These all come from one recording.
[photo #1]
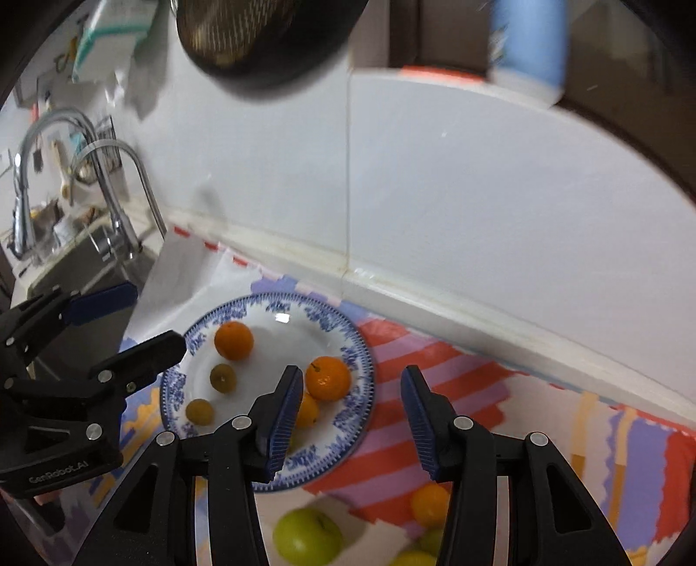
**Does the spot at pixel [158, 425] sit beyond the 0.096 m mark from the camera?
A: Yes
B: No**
A

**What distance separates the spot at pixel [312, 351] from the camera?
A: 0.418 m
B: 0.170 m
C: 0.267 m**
C

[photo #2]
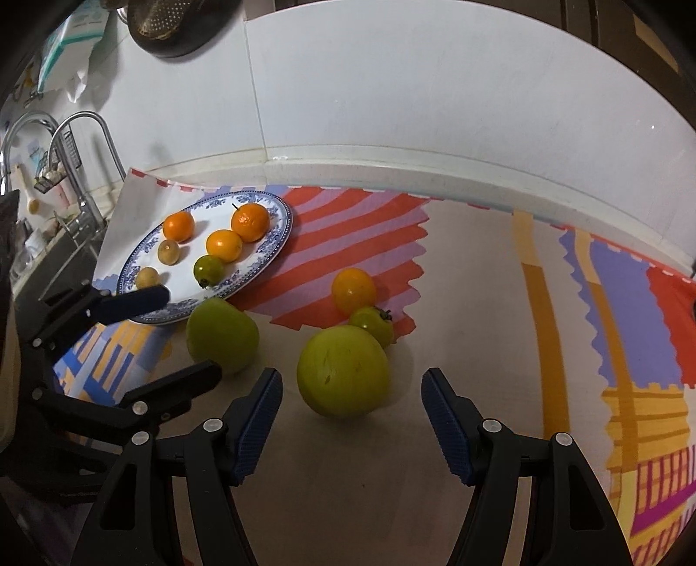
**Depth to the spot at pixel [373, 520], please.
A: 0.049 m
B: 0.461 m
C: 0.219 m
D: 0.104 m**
D

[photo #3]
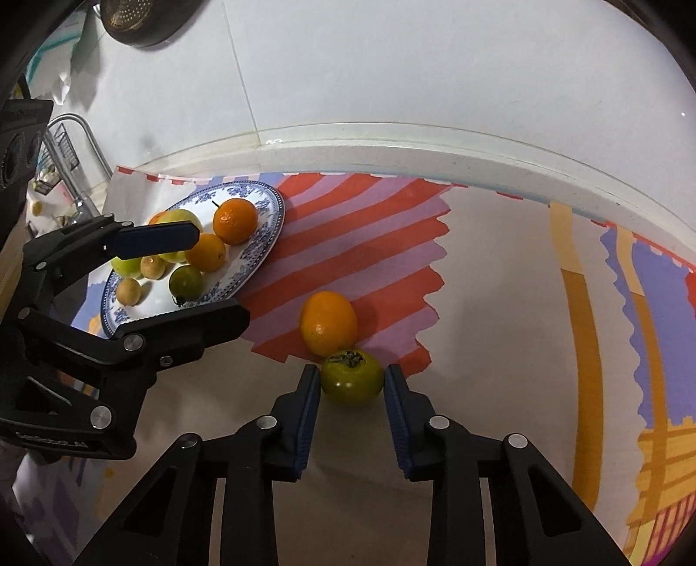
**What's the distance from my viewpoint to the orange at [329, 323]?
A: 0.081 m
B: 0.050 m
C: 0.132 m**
C

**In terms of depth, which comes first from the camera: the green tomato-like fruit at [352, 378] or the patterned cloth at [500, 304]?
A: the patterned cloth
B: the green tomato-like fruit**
B

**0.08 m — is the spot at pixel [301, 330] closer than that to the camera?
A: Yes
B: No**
B

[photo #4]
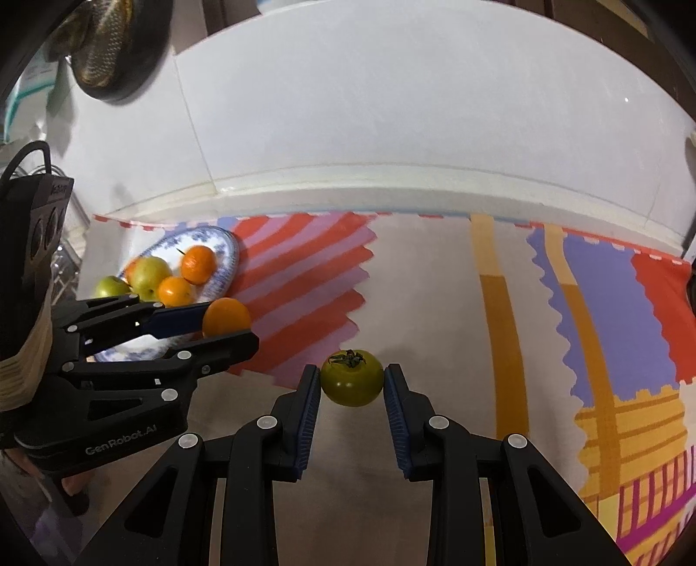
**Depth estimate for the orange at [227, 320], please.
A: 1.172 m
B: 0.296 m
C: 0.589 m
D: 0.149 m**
D

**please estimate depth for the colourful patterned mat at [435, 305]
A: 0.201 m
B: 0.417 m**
A

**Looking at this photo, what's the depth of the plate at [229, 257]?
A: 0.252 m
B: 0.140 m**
A

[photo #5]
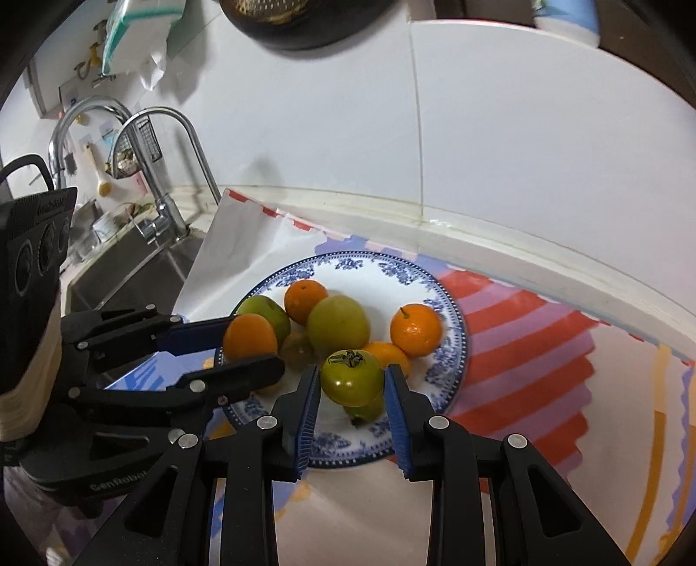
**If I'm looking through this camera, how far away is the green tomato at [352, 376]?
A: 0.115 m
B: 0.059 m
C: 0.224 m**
A

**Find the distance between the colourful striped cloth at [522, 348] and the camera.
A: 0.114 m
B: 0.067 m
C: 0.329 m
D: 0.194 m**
D

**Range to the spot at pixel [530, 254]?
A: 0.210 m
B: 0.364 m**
A

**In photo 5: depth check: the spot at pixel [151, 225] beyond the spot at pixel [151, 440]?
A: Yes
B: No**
A

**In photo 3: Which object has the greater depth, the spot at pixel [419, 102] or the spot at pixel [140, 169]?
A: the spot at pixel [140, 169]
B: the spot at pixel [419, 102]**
A

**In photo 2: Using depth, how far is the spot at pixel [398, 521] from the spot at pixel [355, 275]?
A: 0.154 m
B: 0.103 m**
A

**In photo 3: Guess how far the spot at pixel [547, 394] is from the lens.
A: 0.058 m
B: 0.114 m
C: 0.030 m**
B

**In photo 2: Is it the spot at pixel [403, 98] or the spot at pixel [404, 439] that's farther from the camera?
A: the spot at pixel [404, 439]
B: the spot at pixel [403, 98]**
B

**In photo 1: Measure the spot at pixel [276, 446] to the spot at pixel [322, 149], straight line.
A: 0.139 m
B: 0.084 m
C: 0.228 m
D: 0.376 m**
C

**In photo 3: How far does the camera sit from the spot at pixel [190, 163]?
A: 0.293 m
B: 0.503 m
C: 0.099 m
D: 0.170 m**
A

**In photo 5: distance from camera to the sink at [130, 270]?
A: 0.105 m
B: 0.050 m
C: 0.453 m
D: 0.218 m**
C

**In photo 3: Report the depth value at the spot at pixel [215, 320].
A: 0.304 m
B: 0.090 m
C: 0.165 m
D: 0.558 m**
B

